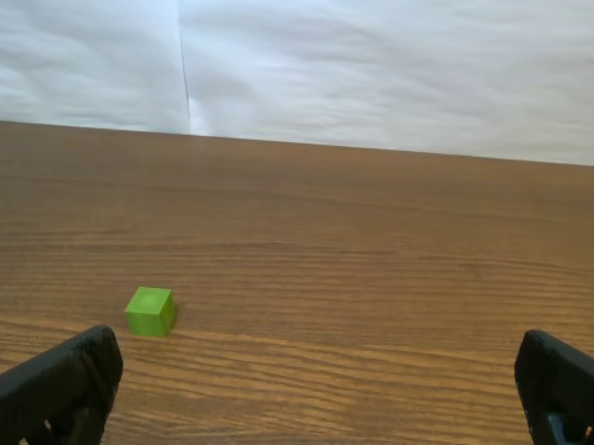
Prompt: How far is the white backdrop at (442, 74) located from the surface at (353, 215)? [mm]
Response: 259

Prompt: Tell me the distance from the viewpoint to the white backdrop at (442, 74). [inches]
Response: 21.9

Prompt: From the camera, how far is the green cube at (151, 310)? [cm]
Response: 30.6

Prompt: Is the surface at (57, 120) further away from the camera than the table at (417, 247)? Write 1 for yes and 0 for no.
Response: 1

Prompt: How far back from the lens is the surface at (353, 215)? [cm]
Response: 46.5

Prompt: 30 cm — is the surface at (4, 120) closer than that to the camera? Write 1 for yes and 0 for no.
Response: 0

